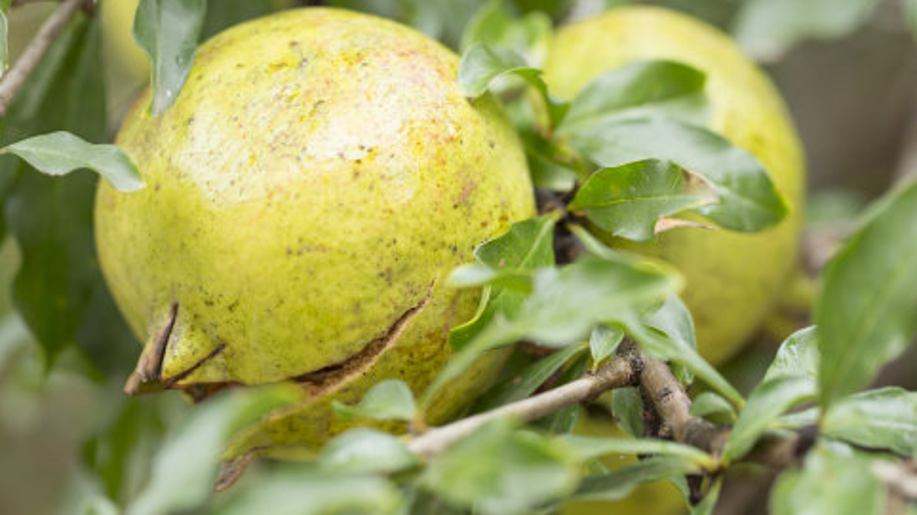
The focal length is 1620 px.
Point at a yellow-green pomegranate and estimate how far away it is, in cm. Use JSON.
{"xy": [309, 213], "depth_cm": 30.3}
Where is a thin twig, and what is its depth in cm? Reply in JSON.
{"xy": [19, 69], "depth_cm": 33.8}
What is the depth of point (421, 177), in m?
0.311
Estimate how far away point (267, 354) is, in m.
0.312
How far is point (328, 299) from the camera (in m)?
0.305
